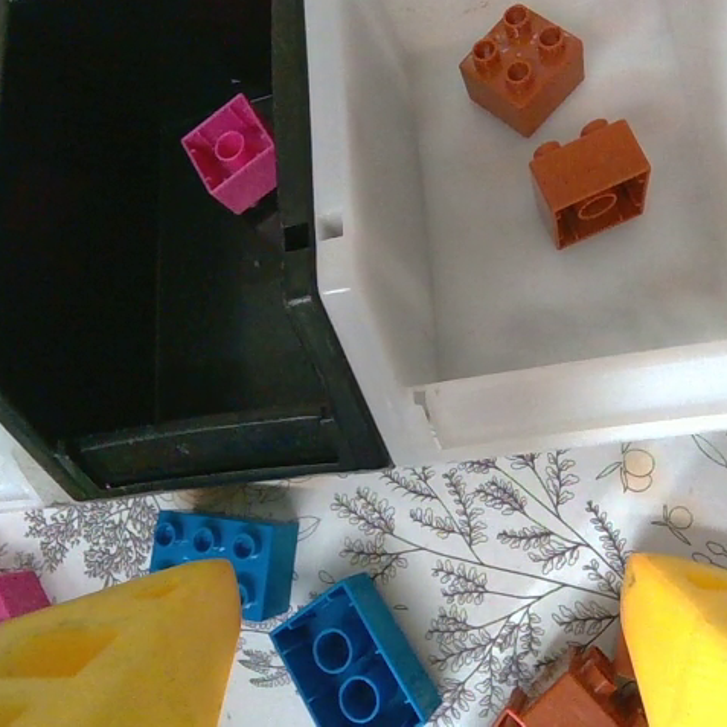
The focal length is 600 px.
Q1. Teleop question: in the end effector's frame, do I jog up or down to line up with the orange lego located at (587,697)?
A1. down

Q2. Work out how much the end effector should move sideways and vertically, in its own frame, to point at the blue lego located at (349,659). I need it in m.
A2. left by 0.023; down by 0.088

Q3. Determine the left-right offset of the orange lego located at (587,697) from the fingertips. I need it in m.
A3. right by 0.042

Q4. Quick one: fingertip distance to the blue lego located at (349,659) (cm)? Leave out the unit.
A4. 10.7

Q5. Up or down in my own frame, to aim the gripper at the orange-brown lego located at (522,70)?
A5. up

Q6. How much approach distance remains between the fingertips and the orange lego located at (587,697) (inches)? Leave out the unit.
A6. 1.2

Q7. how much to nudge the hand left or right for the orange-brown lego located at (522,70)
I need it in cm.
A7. right by 3.4

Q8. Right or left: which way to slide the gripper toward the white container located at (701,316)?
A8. right

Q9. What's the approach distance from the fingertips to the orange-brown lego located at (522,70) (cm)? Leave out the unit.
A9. 16.0

